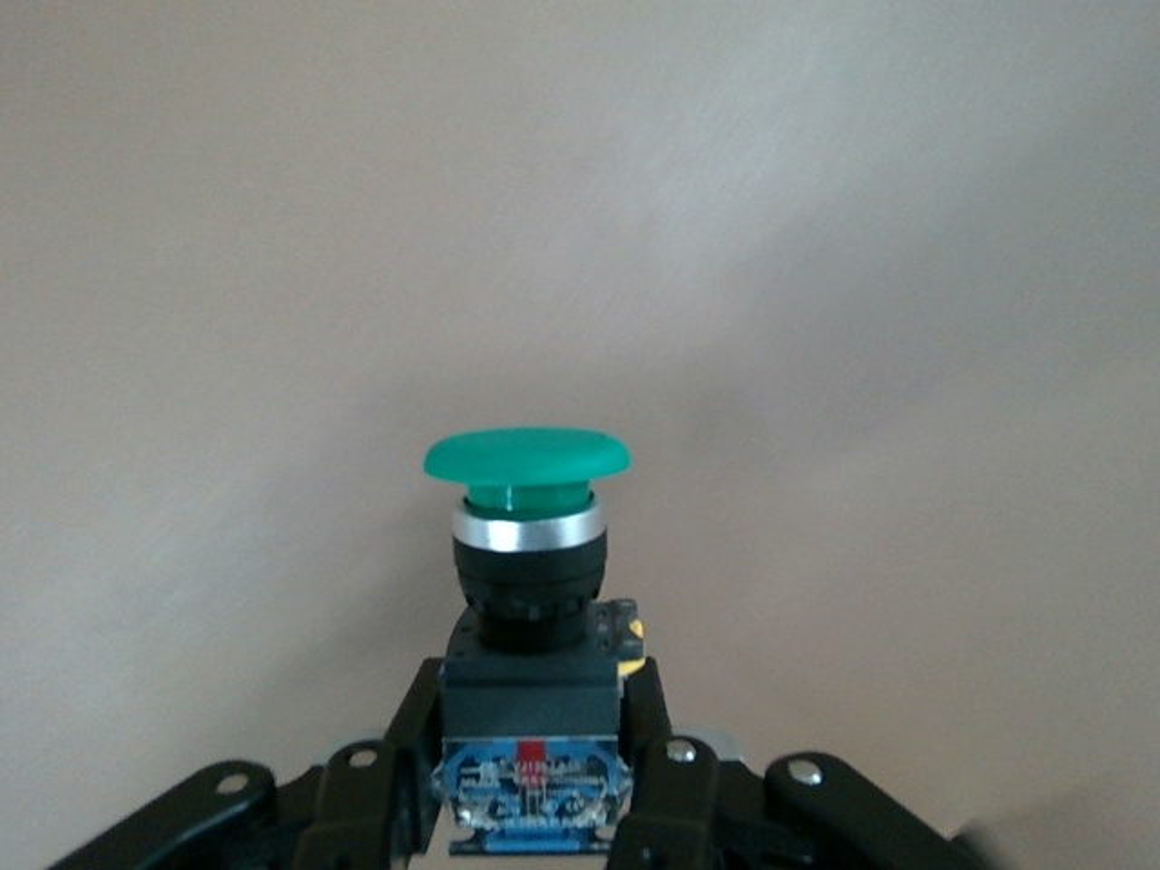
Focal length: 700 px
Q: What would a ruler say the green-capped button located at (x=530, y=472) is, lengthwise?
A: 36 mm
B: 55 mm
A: A
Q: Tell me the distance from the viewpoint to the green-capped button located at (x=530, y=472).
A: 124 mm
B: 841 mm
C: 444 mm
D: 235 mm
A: A
